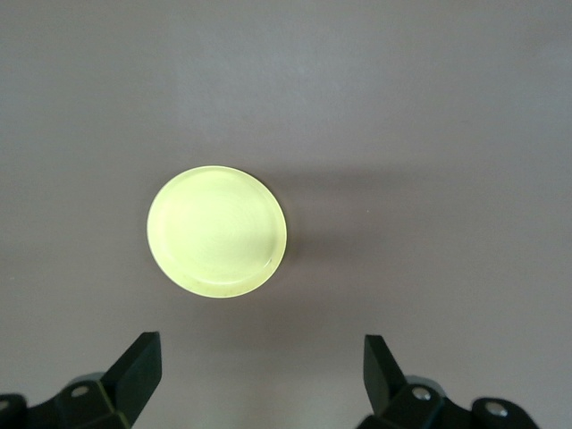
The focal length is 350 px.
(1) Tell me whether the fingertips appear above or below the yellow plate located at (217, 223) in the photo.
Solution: The fingertips appear below the yellow plate located at (217, 223) in the photo.
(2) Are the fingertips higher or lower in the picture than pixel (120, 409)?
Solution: The fingertips are higher in the picture.
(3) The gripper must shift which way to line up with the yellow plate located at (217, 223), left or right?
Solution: Left, as far as I can tell.
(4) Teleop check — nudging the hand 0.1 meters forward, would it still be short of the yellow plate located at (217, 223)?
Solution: yes
